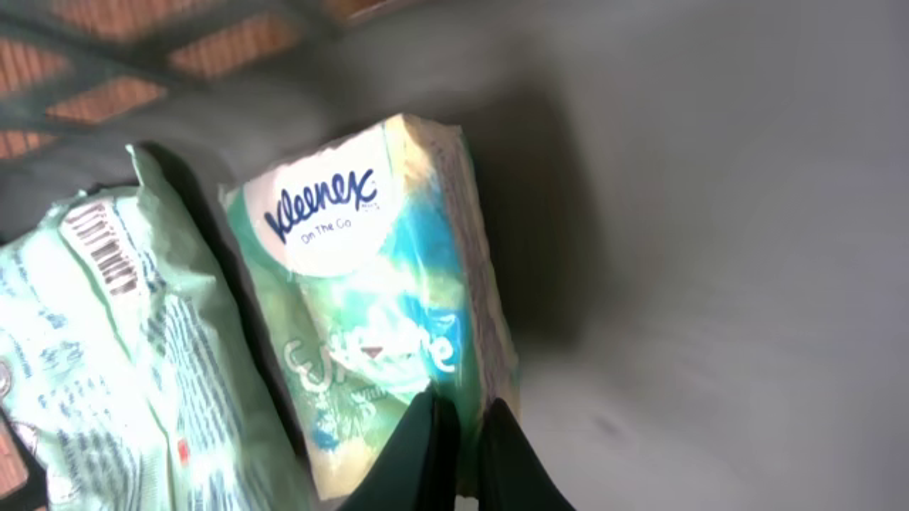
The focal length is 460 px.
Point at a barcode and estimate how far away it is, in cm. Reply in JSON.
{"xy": [90, 224], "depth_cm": 11.9}
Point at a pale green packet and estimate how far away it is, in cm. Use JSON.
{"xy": [137, 403], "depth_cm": 12.9}
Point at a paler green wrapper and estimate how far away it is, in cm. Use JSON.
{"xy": [358, 220], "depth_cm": 9.5}
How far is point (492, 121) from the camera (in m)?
0.113
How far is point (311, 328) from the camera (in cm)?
11.0
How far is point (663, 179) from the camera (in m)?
0.108
